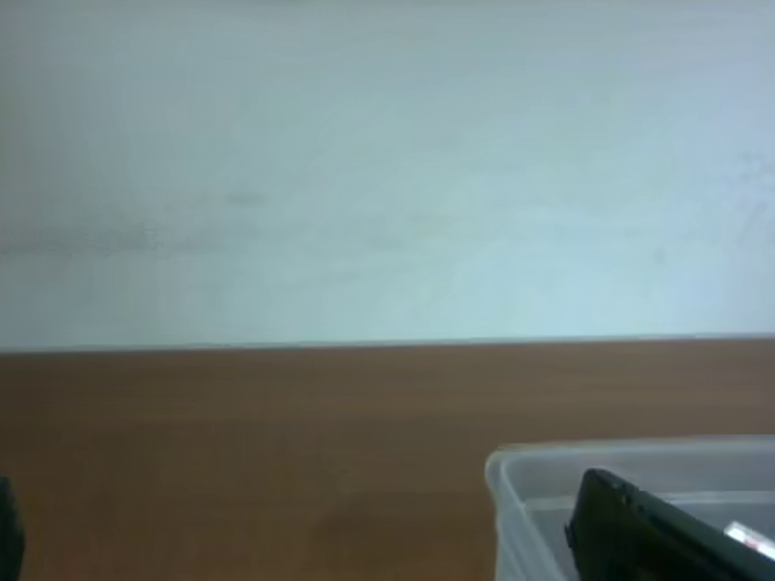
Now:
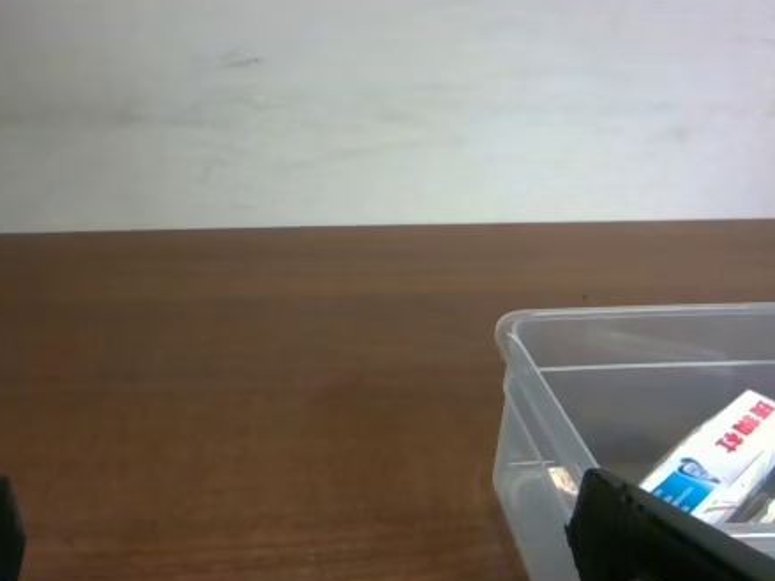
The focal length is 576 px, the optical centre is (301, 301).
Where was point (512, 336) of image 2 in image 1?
[501, 475]
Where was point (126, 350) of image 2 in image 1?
[129, 474]
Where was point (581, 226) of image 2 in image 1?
[572, 344]
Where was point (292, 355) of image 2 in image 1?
[292, 480]
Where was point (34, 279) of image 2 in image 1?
[42, 399]
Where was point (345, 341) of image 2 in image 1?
[344, 465]
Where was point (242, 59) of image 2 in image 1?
[248, 194]
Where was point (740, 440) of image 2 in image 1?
hidden
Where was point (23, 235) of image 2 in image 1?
[34, 352]
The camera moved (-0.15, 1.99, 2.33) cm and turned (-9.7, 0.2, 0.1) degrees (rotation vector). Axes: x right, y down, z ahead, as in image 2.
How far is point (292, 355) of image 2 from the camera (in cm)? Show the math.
Same point in image 1: (292, 480)
Lens distortion: small
With the camera's turn undone = (292, 480) rotated by (9.7, -0.2, -0.1) degrees = (291, 378)
Shift in y = 378 - 355 = 23 px
Pixels from centre = 378 - 301 = 77 px
Depth = (focal length * move down - pixels from centre * move ahead) / shift = (576 * 1.99 - 77 * 2.33) / 23 = (1146.24 - 179.41) / 23 = 966.83 / 23 = 42.0 cm
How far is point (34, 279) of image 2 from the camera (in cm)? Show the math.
Same point in image 1: (42, 399)
Lens distortion: small
With the camera's turn undone = (42, 399) rotated by (9.7, -0.2, -0.1) degrees = (43, 301)
Shift in y = 301 - 279 = 22 px
Pixels from centre = 301 - 301 = 0 px
Depth = (focal length * move down - pixels from centre * move ahead) / shift = (576 * 1.99 - 0 * 2.33) / 22 = (1146.24 - 0) / 22 = 1146.24 / 22 = 52.1 cm
